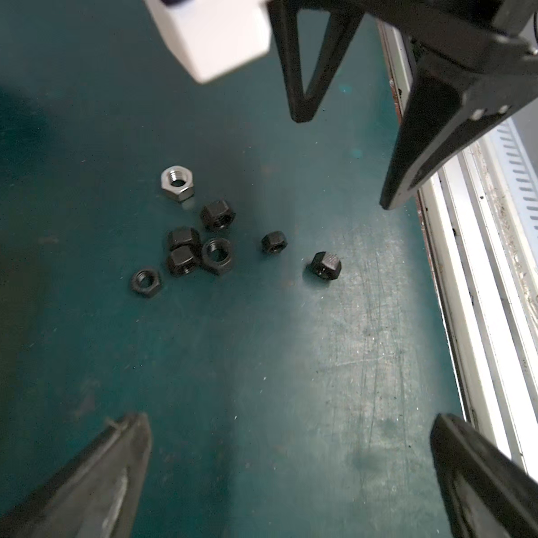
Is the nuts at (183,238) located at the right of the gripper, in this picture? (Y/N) N
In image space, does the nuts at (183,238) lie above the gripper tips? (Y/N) Y
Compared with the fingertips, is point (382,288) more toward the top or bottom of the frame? top
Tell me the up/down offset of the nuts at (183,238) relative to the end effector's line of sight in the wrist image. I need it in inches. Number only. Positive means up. 0.2
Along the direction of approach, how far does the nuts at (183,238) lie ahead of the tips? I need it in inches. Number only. 5.3
